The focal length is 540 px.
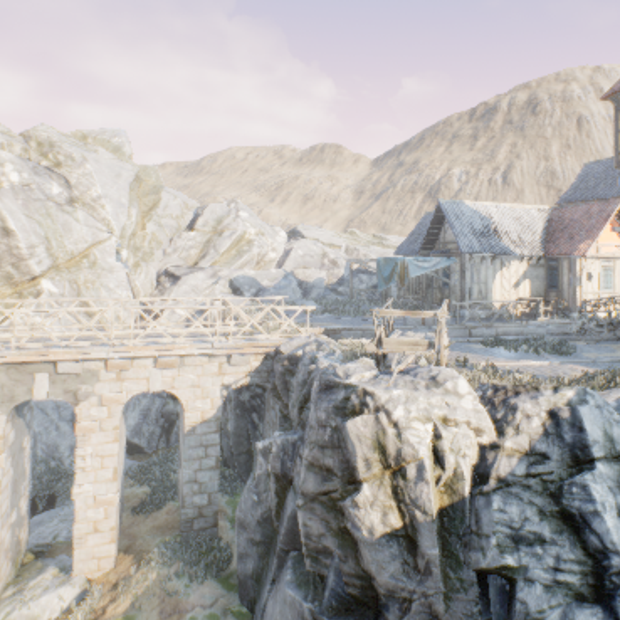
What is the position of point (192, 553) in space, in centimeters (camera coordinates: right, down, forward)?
(-337, 714, 1768)

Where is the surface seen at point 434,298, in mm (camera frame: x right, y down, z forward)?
(7473, -817, 31311)

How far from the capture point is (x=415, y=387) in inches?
431

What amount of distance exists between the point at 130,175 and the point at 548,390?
35719 millimetres

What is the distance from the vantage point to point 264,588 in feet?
47.6

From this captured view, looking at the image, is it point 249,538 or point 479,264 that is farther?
point 479,264

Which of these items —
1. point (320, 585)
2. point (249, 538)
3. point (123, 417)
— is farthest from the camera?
point (123, 417)

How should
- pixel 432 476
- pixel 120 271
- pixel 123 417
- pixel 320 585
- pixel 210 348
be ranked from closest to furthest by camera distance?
pixel 432 476 → pixel 320 585 → pixel 210 348 → pixel 123 417 → pixel 120 271

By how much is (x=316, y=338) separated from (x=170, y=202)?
27.2 meters

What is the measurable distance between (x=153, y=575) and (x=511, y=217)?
2429 cm

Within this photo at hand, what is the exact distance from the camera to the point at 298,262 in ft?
134

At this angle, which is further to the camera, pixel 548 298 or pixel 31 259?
pixel 31 259

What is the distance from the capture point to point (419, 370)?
11691 mm

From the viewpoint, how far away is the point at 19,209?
31.8 metres

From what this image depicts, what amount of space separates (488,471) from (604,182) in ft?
95.5

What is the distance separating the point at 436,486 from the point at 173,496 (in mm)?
13452

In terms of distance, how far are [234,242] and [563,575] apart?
32.7m

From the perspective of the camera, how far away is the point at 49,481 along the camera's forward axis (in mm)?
26833

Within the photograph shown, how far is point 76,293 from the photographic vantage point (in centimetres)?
3294

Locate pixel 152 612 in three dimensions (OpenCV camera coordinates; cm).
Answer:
(-401, 782, 1588)

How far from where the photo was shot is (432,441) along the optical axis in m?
10.3

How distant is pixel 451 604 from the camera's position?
972 centimetres

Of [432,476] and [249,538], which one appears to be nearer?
[432,476]
